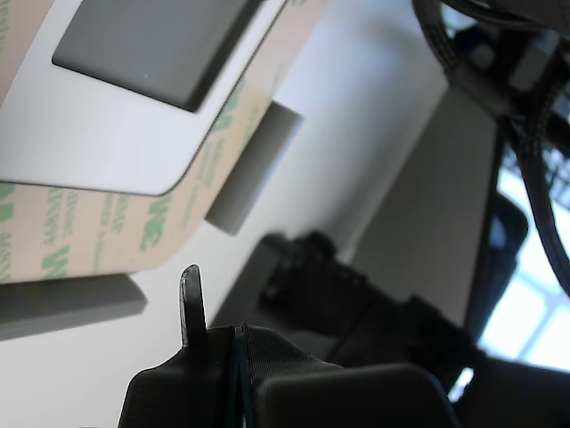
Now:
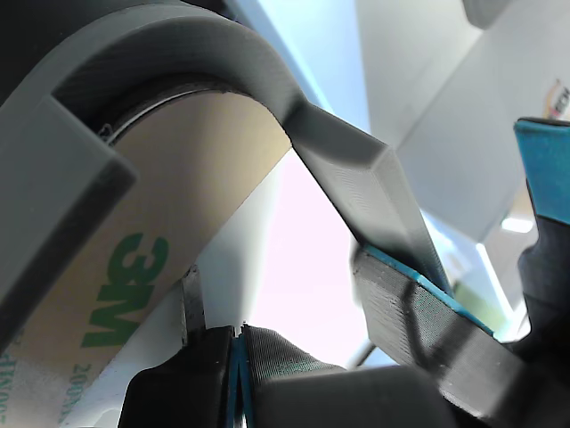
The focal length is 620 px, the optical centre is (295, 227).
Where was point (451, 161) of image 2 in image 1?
out of view
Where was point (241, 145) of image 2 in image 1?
out of view
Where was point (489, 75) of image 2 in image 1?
out of view
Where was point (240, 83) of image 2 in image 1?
out of view
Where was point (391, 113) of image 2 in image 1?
out of view
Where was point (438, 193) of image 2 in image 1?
out of view
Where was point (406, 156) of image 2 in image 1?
out of view
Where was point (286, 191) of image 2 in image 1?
out of view
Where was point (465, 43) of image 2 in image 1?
out of view
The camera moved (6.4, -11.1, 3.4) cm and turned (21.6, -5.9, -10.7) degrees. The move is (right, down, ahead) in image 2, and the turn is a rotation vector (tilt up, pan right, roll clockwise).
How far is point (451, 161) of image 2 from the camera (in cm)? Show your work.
Match in image 1: out of view, so can't triangulate
Depth ≈ 31.5 cm
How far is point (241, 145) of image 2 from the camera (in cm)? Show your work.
Match in image 1: out of view, so can't triangulate
Depth ≈ 10.2 cm
